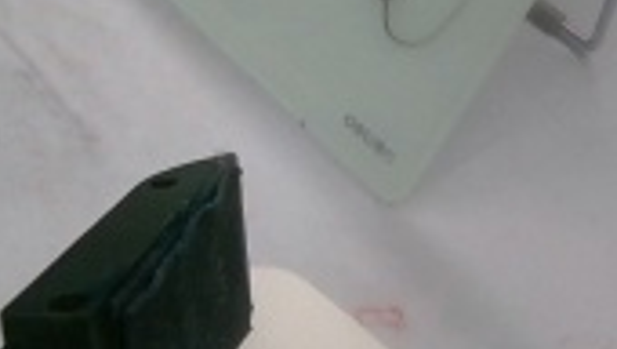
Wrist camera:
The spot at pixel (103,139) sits 256 mm from the camera.
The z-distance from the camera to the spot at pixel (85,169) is 248 mm.
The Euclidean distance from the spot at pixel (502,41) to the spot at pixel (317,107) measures 72 mm.
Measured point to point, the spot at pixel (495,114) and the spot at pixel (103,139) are 140 mm apart.
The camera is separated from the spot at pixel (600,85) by 327 mm.
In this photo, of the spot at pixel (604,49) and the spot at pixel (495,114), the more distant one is the spot at pixel (604,49).
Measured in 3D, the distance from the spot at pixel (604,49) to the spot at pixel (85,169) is 230 mm.
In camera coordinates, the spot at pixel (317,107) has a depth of 276 mm.
